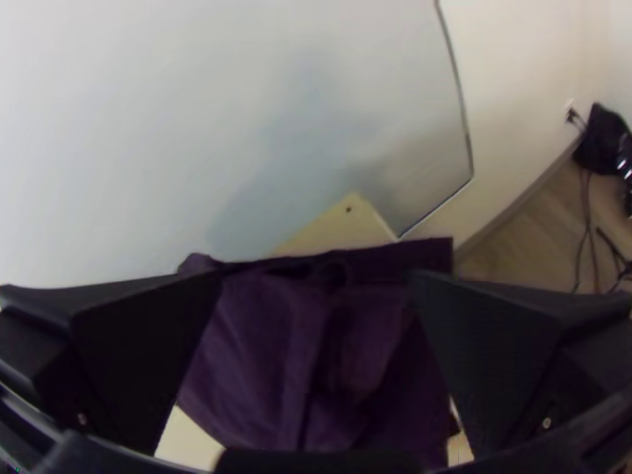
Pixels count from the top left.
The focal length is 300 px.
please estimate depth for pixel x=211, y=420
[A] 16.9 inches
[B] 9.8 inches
B
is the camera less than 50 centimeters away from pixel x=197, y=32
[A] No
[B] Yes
B
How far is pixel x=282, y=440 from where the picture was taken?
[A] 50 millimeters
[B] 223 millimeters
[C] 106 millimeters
B
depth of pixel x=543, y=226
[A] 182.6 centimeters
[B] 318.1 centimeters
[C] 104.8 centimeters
C
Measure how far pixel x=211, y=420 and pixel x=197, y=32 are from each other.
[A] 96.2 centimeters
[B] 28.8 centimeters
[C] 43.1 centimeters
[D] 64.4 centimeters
C
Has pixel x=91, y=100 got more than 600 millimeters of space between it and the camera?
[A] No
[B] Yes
A
